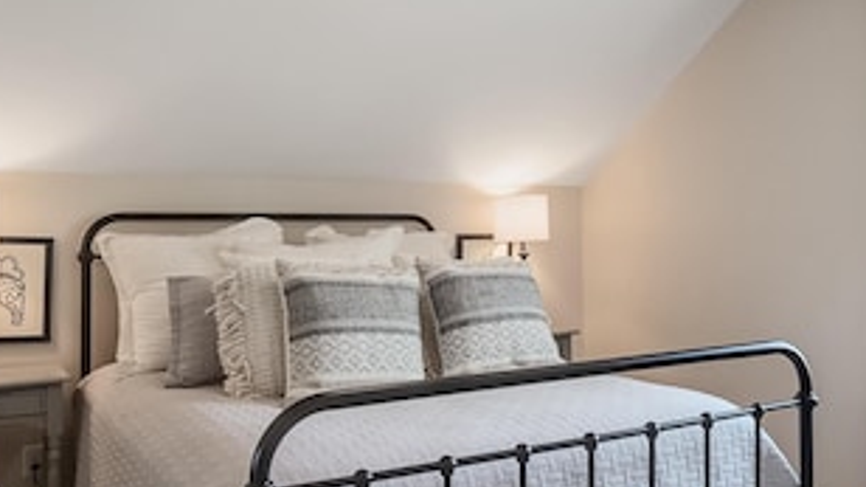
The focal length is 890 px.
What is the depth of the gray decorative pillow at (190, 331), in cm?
290.4
